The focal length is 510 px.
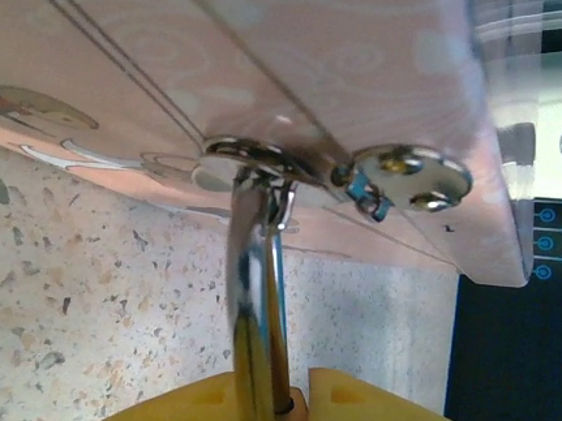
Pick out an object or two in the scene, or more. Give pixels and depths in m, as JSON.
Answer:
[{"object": "silver shackle", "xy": [253, 291], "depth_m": 0.065}, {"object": "metal clasp", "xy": [243, 154], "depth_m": 0.064}]

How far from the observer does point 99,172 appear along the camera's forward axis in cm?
10.3

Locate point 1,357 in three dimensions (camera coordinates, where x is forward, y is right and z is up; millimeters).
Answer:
(98, -55, -29)

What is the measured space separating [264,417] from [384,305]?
27.8cm

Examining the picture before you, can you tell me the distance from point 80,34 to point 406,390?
40.7 cm

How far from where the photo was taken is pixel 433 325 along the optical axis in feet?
1.593

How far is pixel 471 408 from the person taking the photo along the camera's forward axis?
628 mm

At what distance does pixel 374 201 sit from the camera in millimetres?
67

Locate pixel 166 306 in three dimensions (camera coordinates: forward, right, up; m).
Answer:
(0.142, -0.032, -0.027)

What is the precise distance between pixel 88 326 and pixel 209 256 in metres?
0.049

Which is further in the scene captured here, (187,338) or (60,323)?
(187,338)

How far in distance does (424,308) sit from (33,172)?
1.298 ft

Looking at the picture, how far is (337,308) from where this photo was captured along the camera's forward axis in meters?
0.259

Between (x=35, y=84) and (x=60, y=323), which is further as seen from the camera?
(x=60, y=323)

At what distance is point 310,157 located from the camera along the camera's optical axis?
6.4 cm

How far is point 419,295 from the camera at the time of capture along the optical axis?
42.5 centimetres

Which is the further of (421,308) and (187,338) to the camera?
(421,308)

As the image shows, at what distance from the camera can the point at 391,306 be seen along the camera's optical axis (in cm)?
34.9
